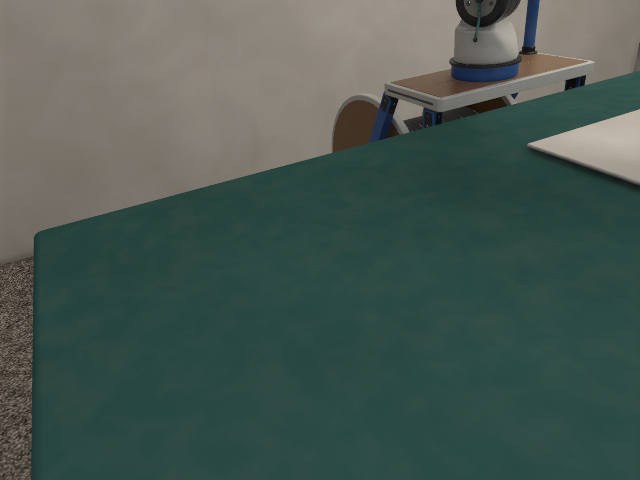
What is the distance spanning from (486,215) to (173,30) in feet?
6.62

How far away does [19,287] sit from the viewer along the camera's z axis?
2211 mm

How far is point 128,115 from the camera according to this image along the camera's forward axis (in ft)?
7.81

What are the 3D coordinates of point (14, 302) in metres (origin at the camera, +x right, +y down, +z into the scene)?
(-1.277, 0.261, 2.111)

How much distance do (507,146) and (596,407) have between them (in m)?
0.67

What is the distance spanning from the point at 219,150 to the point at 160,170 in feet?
1.04

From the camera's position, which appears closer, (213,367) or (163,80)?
(213,367)

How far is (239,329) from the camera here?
59.8cm

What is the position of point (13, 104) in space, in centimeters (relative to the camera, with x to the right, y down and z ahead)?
(-130.9, -57.9, 215.7)

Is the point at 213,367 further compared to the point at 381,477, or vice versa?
the point at 213,367

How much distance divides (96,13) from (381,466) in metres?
2.31

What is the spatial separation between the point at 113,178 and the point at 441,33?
6.595ft

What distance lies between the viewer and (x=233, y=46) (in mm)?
2465

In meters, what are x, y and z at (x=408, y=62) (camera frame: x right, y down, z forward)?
(0.516, -1.035, 2.945)

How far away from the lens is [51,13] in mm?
2085

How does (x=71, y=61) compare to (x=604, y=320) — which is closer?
(x=604, y=320)

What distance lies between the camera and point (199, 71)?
2.44m

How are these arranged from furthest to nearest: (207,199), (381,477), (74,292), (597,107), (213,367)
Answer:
(597,107) > (207,199) > (74,292) > (213,367) > (381,477)

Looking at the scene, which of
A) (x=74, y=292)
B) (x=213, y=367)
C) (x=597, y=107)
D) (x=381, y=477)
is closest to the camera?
(x=381, y=477)

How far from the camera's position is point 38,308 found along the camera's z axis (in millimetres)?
677

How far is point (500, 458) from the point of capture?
42.1cm

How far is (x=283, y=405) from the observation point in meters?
0.49

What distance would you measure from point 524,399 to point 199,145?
2.36 metres
